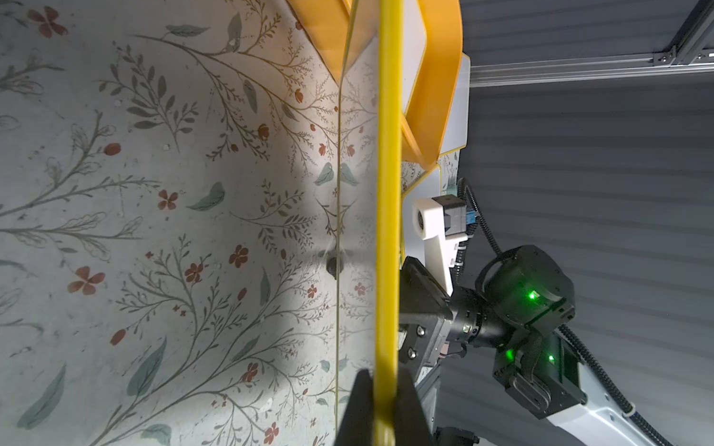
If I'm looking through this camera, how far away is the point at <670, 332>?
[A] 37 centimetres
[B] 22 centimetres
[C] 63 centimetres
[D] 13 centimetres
C

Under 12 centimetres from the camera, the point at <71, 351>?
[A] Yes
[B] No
B

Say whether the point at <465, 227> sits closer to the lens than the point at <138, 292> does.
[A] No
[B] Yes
A

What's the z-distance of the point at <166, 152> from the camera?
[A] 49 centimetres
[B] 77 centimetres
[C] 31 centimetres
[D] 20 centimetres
D

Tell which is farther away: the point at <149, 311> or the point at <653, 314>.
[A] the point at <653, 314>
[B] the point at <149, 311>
A

